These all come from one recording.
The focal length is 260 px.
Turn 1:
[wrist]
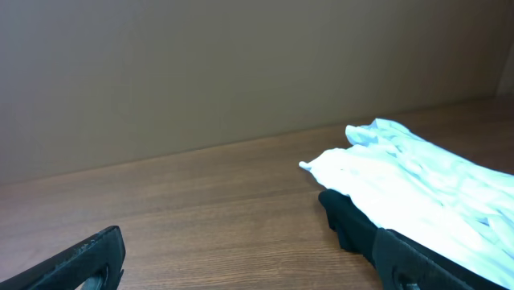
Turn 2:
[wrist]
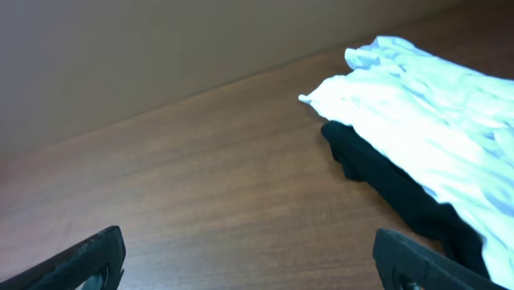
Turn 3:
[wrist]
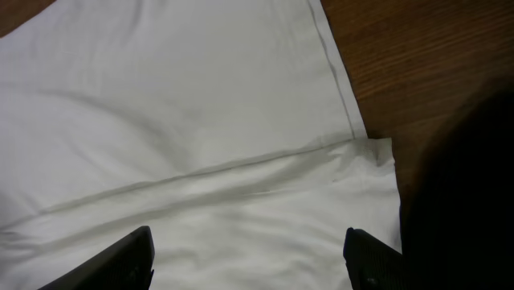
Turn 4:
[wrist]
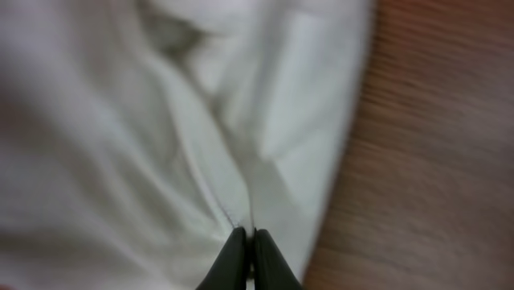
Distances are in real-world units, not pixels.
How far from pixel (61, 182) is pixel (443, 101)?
210 mm
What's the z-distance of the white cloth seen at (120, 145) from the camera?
It's about 143 mm away.
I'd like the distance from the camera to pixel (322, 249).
It's about 147 mm away.
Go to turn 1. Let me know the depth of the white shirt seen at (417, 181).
Depth: 354 mm.
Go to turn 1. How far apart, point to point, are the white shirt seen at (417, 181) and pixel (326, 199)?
That's roughly 128 mm.
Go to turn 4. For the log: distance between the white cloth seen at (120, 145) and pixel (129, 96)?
That's roughly 28 mm.
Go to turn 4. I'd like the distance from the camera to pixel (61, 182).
The depth is 158 mm.
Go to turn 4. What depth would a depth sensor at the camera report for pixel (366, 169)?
About 127 mm from the camera.
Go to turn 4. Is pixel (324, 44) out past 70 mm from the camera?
Yes
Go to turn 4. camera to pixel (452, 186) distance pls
Somewhere near 125 mm.
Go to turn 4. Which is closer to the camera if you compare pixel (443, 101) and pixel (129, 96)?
Pretty sure it's pixel (443, 101).
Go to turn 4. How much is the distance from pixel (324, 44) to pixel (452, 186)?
Straight line: 92 mm.
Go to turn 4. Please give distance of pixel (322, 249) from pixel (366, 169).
Close to 54 mm.
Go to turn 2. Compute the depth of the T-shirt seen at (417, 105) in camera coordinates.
340 mm, roughly.
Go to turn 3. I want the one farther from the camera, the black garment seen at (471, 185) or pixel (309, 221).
Pixel (309, 221), I'd say.
